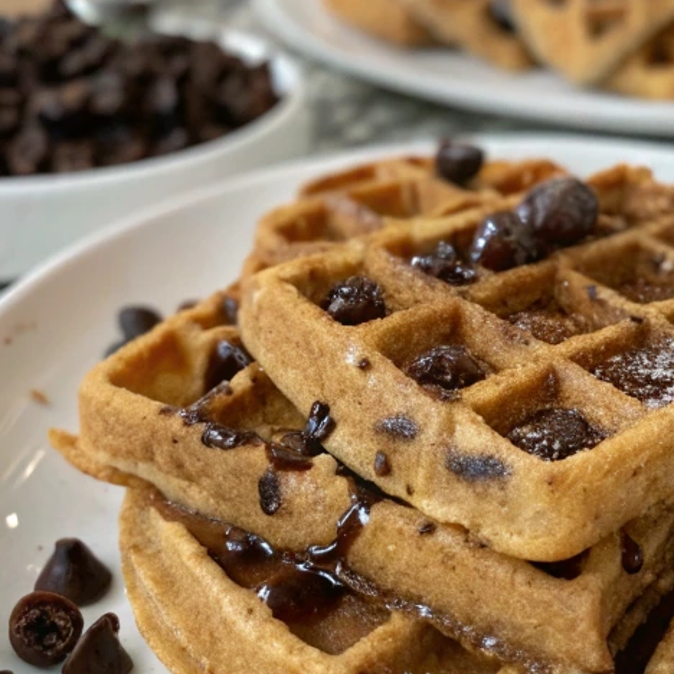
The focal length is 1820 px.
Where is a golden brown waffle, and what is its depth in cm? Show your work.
Position in the image: (386, 537)
Endpoints: (81, 388), (634, 624)
Size in pixels = sqrt((634 - 81)**2 + (624 - 388)**2) = 601 px
Physical size ~ 9.7 cm
Distance from the camera = focal length * physical size / size in pixels = 1820 * 9.7 / 601 = 29.4 cm
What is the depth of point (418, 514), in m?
0.285
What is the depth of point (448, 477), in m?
0.282
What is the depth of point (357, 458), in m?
0.294
